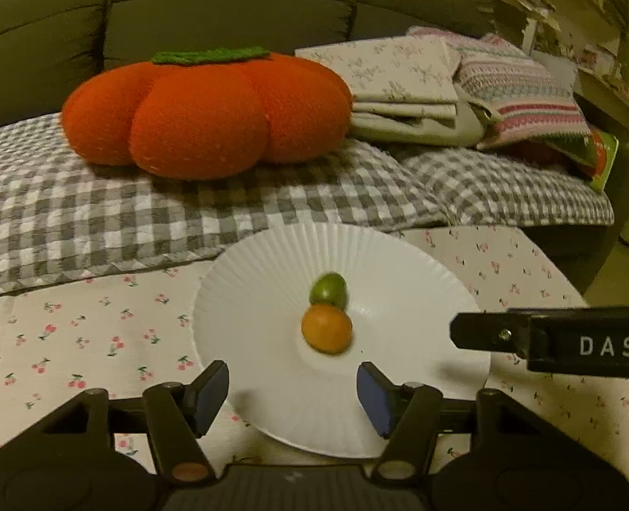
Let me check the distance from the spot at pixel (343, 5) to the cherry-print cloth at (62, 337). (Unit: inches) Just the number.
35
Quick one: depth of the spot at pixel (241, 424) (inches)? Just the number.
8
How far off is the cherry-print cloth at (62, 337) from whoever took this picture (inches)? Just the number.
9
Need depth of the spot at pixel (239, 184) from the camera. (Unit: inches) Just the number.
14
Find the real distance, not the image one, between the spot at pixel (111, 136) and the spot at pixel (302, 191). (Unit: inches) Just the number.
8
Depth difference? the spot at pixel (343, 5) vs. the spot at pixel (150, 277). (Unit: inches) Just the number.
16
